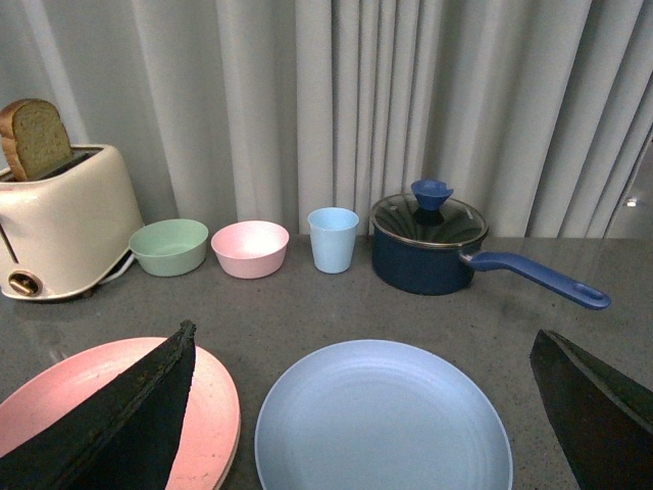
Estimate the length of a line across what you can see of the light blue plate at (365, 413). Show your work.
Actual size ≈ 22.0 cm
Opposite edges: (259, 414), (497, 414)
Size in the image = 497 - 259 = 238 px
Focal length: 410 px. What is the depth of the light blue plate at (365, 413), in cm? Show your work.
Distance = focal length × actual size / size in the image = 410 × 22.0 / 238 = 37.9 cm
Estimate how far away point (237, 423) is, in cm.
35.1
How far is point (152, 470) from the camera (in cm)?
8.0
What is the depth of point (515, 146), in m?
0.65
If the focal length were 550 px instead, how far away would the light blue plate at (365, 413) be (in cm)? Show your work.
Distance = focal length × actual size / size in the image = 550 × 22.0 / 238 = 50.8 cm
